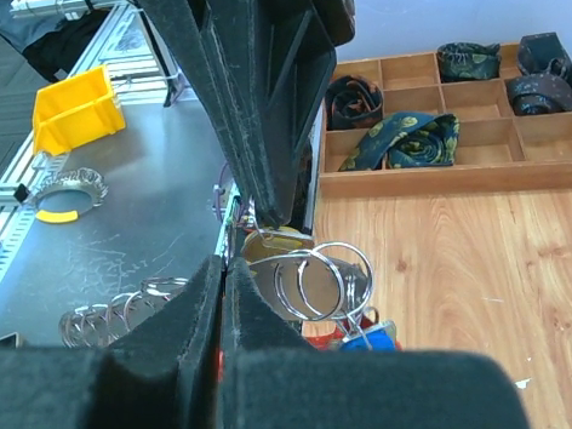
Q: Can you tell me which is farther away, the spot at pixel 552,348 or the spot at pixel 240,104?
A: the spot at pixel 552,348
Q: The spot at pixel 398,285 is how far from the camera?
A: 580mm
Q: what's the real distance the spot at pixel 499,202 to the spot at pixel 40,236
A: 678mm
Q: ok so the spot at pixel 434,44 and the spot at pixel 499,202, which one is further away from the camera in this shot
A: the spot at pixel 434,44
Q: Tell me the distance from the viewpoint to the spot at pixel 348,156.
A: 709mm
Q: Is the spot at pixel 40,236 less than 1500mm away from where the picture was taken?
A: yep
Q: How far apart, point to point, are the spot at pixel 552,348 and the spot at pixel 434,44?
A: 509mm
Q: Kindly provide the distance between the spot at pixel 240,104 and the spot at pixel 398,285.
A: 473mm
